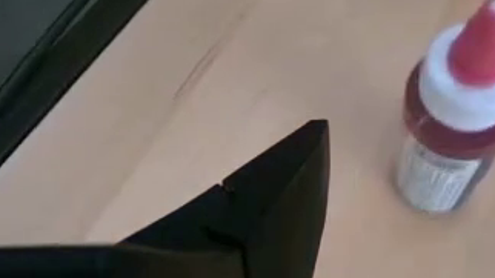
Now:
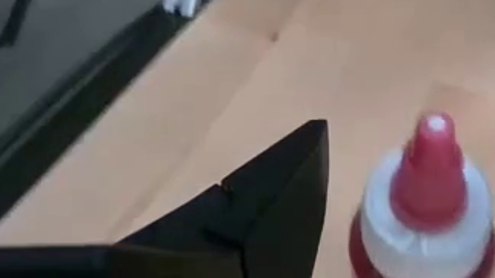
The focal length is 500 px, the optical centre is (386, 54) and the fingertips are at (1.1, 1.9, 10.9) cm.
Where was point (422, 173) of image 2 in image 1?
[477, 42]
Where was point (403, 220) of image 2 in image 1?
[455, 75]
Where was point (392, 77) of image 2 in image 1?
out of view
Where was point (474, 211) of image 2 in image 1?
out of view
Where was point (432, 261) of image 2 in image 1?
[471, 109]
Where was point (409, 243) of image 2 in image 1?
[457, 92]
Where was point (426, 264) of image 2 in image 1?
[466, 111]
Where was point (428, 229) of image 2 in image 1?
[474, 84]
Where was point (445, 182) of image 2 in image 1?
[493, 51]
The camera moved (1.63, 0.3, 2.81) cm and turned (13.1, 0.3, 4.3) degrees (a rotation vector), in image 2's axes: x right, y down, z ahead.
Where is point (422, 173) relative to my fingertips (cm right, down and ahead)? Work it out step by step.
In image 1: (477, 42)
Lens distortion: small
Corrected for the turn = (477, 42) rotated by (-13.1, -0.3, -4.3) degrees = (479, 151)
Parallax in x = 479 - 422 = 57 px
Pixels from centre = 479 - 386 = 93 px
Depth = (focal length * move right - pixels from centre * move ahead) / parallax = (500 * 1.63 - 93 * 2.81) / 57 = (815 - 261.33) / 57 = 553.67 / 57 = 9.7 cm
Right of the camera = (x - centre x) * depth / focal length = (422 - 386) * 9.7 / 500 = 0.7 cm
Down from the camera = (y - centre y) * depth / focal length = (173 - 54) * 9.7 / 500 = 2.3 cm
From the fingertips = (right, down, depth) - fingertips = (0.7, 2.3, 9.7) - (1.1, 1.9, 10.9) = (-0.4, 0.4, -1.2) cm
Between the fingers? yes
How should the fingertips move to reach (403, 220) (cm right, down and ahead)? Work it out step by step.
In image 1: (455, 75)
Lens distortion: small
Corrected for the turn = (455, 75) rotated by (-13.1, -0.3, -4.3) degrees = (461, 187)
Parallax in x = 461 - 403 = 58 px
Pixels from centre = 461 - 386 = 75 px
Depth = (focal length * move right - pixels from centre * move ahead) / parallax = (500 * 1.63 - 75 * 2.81) / 58 = (815 - 210.75) / 58 = 604.25 / 58 = 10.4 cm
Right of the camera = (x - centre x) * depth / focal length = (403 - 386) * 10.4 / 500 = 0.4 cm
Down from the camera = (y - centre y) * depth / focal length = (220 - 54) * 10.4 / 500 = 3.5 cm
From the fingertips = (right, down, depth) - fingertips = (0.4, 3.5, 10.4) - (1.1, 1.9, 10.9) = (-0.7, 1.6, -0.5) cm
Between the fingers? maybe
